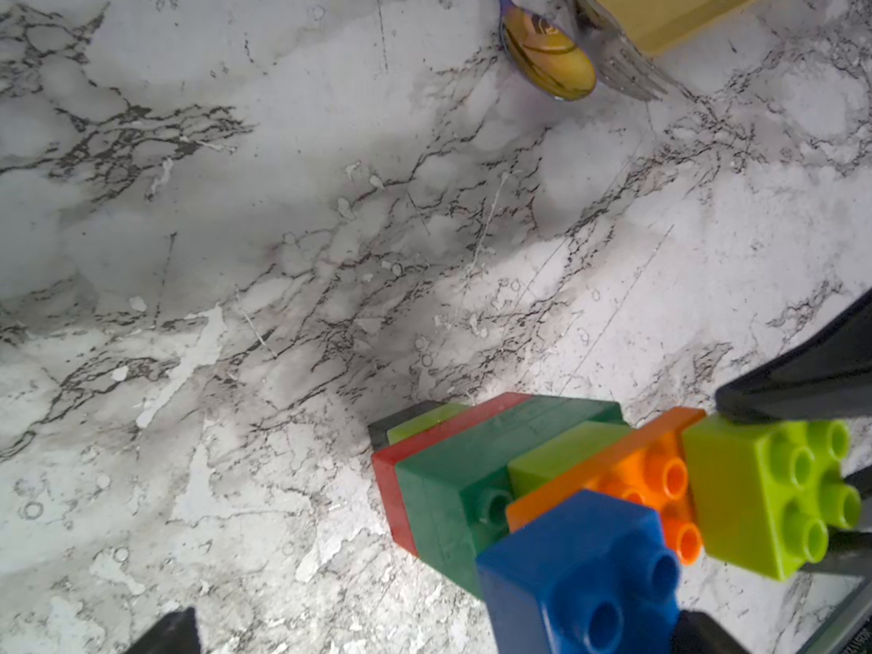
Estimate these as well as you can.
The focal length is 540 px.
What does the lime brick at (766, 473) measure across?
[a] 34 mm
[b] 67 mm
a

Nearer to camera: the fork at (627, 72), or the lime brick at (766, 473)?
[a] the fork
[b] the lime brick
b

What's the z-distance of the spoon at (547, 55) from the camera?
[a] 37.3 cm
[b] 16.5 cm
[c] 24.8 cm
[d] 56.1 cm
c

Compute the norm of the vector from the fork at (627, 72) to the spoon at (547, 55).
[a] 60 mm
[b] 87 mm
a

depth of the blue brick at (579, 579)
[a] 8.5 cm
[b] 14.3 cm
a

